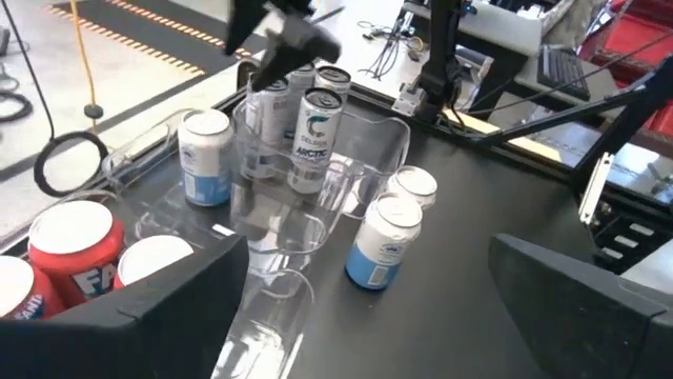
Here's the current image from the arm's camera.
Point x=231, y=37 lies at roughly 392 millimeters from the camera.
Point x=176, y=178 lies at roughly 505 millimeters from the camera.
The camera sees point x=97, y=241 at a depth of 267 millimeters.
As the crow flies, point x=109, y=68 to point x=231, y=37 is 2309 millimeters.
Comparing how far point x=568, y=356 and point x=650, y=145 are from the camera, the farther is point x=650, y=145.
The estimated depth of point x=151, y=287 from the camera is 70 millimeters.
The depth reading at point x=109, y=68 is 2163 millimeters.
